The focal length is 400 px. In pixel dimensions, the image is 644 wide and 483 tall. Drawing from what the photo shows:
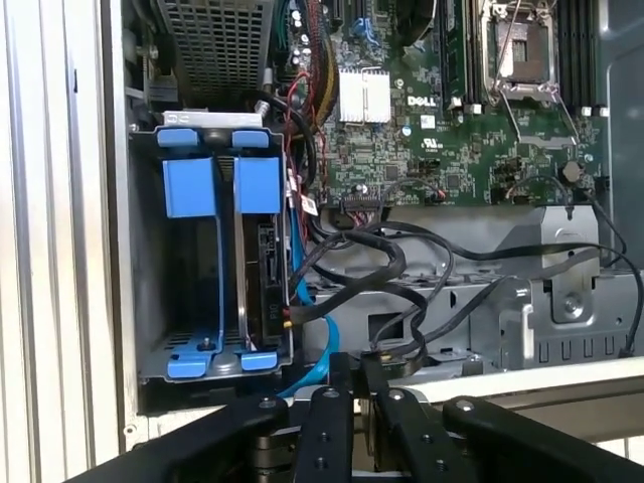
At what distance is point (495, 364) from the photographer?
242 mm

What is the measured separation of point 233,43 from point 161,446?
20.4 centimetres

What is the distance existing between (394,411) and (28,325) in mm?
316

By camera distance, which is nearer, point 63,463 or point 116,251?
point 116,251

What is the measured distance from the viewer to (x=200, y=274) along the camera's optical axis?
31.7 centimetres

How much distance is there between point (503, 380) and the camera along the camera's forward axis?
20.0 cm

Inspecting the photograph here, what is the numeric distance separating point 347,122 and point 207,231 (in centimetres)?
14.7

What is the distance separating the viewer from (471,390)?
196mm

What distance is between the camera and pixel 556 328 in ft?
0.936

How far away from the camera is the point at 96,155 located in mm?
317

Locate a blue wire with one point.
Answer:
(334,336)

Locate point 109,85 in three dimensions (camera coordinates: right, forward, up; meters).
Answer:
(-0.088, 0.163, 0.067)

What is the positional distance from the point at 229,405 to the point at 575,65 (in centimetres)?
43.9

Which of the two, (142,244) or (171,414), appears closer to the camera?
(171,414)

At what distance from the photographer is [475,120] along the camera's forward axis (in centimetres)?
36.2

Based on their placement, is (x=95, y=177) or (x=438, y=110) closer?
(x=95, y=177)

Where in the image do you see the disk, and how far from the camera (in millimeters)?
(267, 287), 193 millimeters

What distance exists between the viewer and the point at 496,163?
36.8cm

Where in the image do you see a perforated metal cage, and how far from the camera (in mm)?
(216, 51), 226 mm

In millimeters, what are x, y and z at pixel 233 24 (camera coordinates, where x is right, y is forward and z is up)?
(-44, 198, 111)
